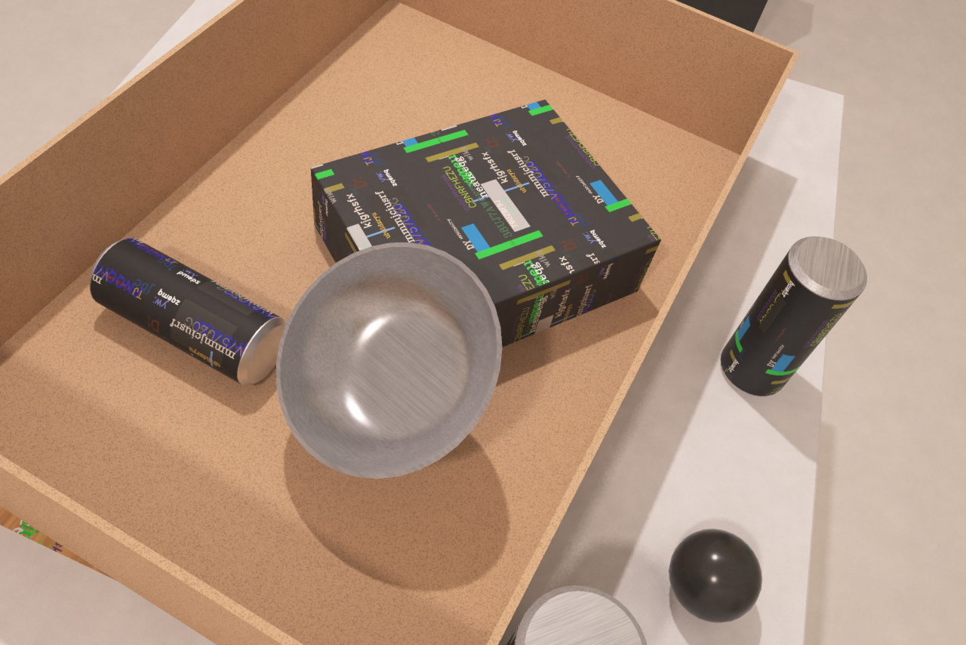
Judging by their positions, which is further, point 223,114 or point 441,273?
point 223,114

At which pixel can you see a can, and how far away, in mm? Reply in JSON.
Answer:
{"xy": [187, 310], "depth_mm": 557}

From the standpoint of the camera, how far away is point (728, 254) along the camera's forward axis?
0.720 m

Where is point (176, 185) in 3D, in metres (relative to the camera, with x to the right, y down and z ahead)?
(-0.250, -0.112, 0.677)

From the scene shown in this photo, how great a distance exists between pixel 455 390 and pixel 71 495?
0.829 ft

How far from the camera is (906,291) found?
5.120 feet

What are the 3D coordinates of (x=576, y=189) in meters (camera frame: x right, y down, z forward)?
(0.073, -0.103, 0.644)

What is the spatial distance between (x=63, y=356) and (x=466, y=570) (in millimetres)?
318

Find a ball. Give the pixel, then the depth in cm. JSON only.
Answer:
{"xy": [715, 575], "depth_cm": 49.8}

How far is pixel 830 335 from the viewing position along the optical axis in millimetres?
1478

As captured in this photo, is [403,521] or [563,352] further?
[563,352]

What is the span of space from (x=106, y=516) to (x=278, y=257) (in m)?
0.231

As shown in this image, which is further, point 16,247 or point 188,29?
point 188,29

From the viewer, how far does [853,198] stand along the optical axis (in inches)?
66.52

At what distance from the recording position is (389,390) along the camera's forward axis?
1.761 feet

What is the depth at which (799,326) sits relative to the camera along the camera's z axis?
0.561 metres

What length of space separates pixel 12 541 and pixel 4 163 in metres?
1.181

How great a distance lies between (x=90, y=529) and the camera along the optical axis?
0.416 m

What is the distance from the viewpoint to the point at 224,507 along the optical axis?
535mm
